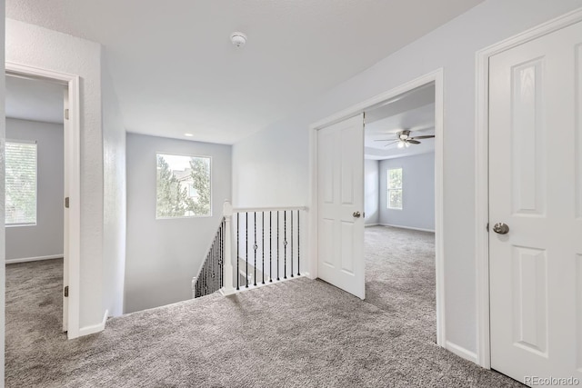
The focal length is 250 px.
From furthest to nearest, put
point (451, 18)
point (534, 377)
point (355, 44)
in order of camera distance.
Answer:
point (355, 44), point (451, 18), point (534, 377)

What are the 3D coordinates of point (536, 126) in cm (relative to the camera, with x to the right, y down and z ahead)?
(138, -38, 137)

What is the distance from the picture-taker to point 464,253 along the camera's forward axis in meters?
1.67

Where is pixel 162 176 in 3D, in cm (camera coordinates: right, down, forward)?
(-285, -38, 544)

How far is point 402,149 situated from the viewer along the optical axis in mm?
7355

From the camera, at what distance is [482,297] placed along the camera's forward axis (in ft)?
5.14

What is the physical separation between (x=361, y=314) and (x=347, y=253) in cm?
66

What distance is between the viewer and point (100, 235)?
6.50 ft

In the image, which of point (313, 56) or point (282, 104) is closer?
point (313, 56)

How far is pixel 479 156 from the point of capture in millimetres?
1571

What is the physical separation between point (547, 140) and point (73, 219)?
3135 mm

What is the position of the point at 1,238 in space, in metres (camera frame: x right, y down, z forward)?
(-1.01, 0.16, 0.86)

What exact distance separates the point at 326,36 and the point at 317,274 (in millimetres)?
2610

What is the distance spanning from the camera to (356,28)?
1839 mm

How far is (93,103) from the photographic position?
1951 mm

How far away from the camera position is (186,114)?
3734mm

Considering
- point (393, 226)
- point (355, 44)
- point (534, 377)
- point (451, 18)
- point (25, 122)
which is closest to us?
point (534, 377)

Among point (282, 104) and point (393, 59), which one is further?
point (282, 104)

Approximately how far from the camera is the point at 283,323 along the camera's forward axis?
2.10m

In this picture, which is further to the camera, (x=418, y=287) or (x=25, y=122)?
(x=25, y=122)

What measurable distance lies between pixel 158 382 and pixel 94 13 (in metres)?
2.42

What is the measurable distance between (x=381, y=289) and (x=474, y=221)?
1591mm

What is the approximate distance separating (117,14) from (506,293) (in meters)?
3.10
